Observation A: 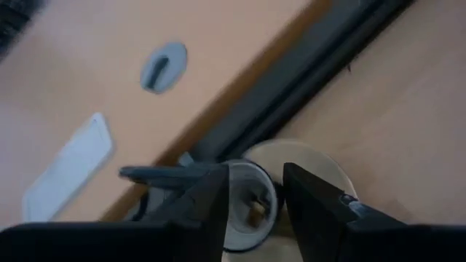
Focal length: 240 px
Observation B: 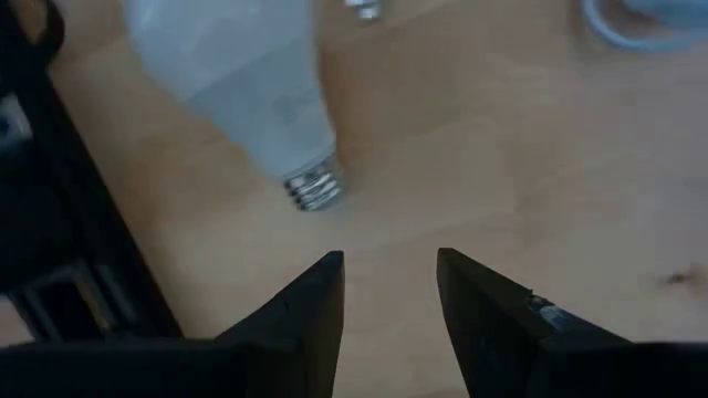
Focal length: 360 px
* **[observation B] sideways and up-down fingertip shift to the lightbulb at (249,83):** 46 mm left, 52 mm up
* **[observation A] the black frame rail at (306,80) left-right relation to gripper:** right
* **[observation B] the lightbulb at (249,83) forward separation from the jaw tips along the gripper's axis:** 29 mm
